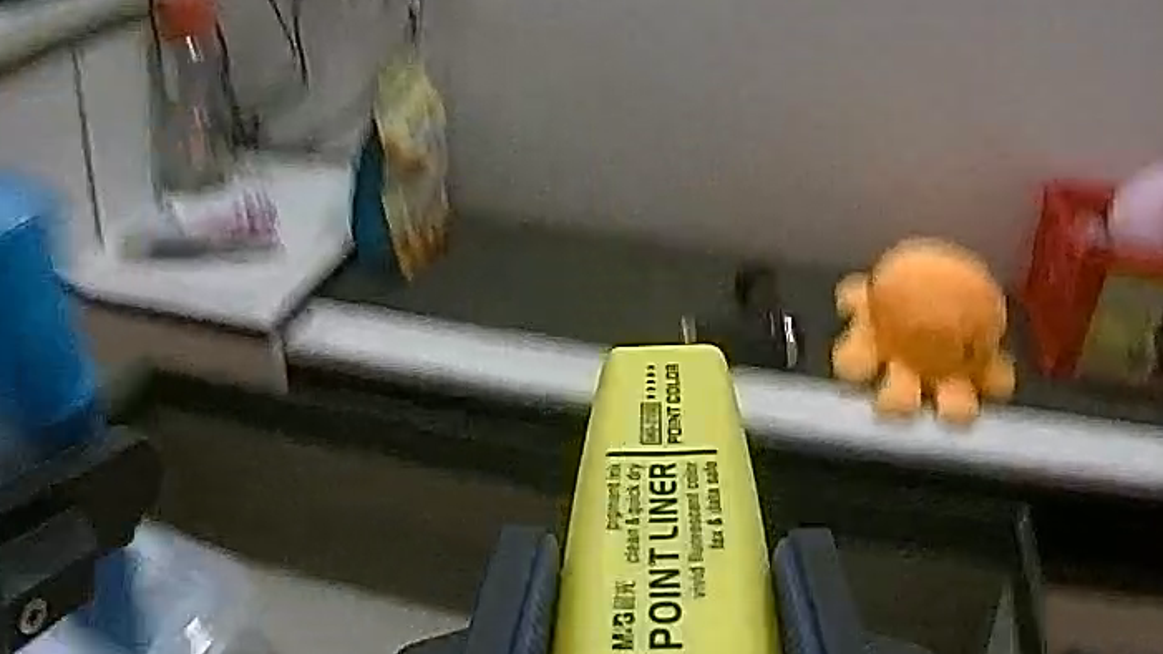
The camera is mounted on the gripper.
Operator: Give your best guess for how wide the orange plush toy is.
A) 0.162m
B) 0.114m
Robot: A)
